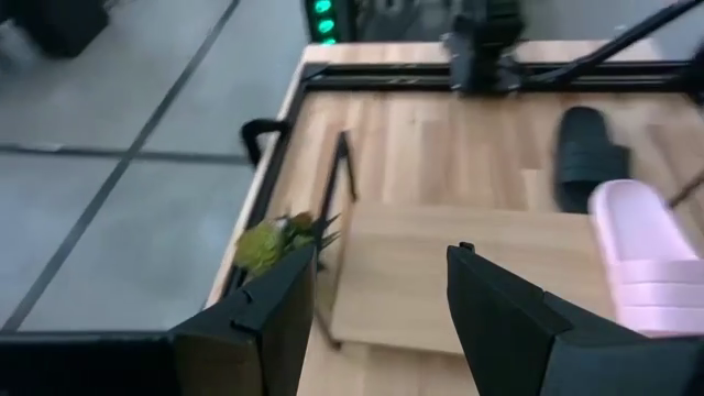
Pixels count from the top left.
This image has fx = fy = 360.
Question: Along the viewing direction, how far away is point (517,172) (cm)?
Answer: 59.0 centimeters

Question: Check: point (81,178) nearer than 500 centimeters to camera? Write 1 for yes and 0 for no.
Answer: 1

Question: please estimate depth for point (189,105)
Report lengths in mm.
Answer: 2355 millimeters

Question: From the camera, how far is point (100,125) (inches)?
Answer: 91.0 inches

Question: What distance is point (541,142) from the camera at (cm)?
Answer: 62.6 centimeters

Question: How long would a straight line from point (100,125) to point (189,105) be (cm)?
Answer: 59.0 centimeters

